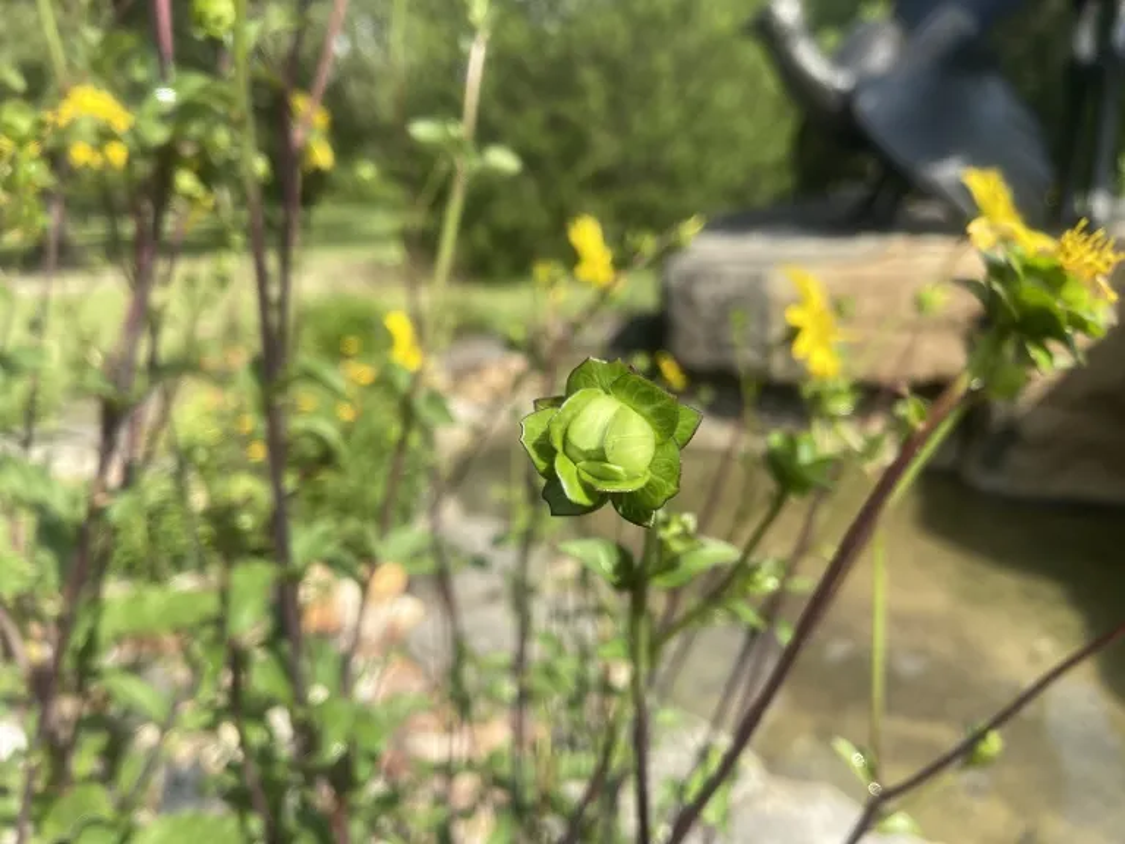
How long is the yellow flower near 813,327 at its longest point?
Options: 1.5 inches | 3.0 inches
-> 1.5 inches
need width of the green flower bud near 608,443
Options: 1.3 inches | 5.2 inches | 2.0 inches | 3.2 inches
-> 1.3 inches
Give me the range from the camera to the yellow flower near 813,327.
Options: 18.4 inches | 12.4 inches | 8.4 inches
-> 18.4 inches
